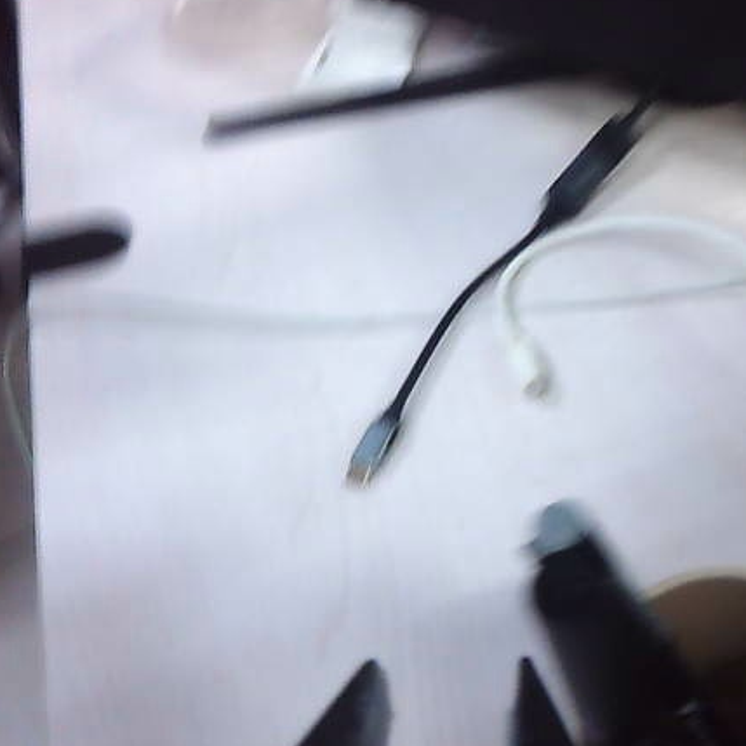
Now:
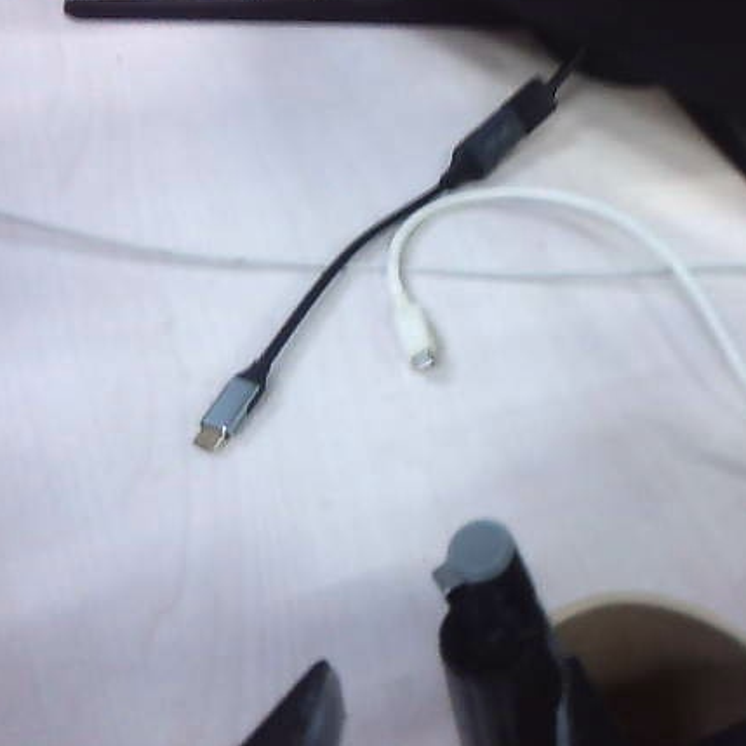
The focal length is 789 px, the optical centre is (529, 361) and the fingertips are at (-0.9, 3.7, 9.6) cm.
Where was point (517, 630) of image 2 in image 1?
[593, 582]
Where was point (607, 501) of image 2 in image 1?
[722, 500]
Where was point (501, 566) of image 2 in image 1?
[581, 534]
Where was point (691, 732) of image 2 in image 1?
out of view
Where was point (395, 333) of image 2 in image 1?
[509, 366]
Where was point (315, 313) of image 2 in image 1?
[437, 358]
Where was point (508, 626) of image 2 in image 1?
[586, 581]
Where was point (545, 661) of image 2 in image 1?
[617, 605]
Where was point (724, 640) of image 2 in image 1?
out of view
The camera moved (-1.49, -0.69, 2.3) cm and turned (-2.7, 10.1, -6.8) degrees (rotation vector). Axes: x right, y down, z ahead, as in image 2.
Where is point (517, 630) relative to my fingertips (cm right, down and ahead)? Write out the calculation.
Match in image 1: (593, 582)
Lens distortion: small
Corrected for the turn = (593, 582) rotated by (2.7, -10.1, 6.8) degrees = (430, 541)
Disparity in y = 541 - 630 = -89 px
Pixels from centre = 541 - 361 = 180 px
Depth = (focal length * move down - pixels from centre * move ahead) / disparity = (789 * (-0.69) - 180 * 2.3) / (-89) = (-544.41 - 414) / (-89) = -958.41 / (-89) = 10.8 cm
Right of the camera = (x - centre x) * depth / focal length = (517 - 529) * 10.8 / 789 = -0.2 cm
Down from the camera = (y - centre y) * depth / focal length = (630 - 361) * 10.8 / 789 = 3.7 cm
From the fingertips = (right, down, depth) - fingertips = (-0.2, 3.7, 10.8) - (-0.9, 3.7, 9.6) = (0.7, 0.0, 1.2) cm
Is that point where the fingertips would close? maybe
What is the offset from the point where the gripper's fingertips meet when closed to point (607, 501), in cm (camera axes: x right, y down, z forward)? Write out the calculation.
Match in image 1: (722, 500)
Lens distortion: small
Corrected for the turn = (722, 500) rotated by (2.7, -10.1, 6.8) degrees = (564, 472)
Disparity in x = 564 - 607 = -43 px
Pixels from centre = 564 - 529 = 35 px
Depth = (focal length * move right - pixels from centre * move ahead) / disparity = (789 * (-1.49) - 35 * 2.3) / (-43) = (-1175.61 - 80.5) / (-43) = -1256.11 / (-43) = 29.2 cm
Right of the camera = (x - centre x) * depth / focal length = (607 - 529) * 29.2 / 789 = 2.9 cm
Down from the camera = (y - centre y) * depth / focal length = (501 - 361) * 29.2 / 789 = 5.2 cm
From the fingertips = (right, down, depth) - fingertips = (2.9, 5.2, 29.2) - (-0.9, 3.7, 9.6) = (3.8, 1.5, 19.6) cm
Is that point where the fingertips would close? no
